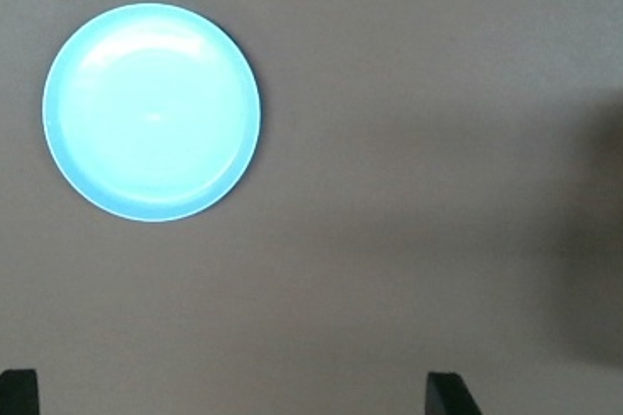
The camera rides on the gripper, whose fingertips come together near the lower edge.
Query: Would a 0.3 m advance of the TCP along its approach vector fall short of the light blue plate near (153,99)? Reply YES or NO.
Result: YES.
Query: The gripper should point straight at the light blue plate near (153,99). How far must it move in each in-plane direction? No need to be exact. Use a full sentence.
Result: The planar move that aligns the end effector with the light blue plate near (153,99) is 0.09 m left and 0.08 m up.
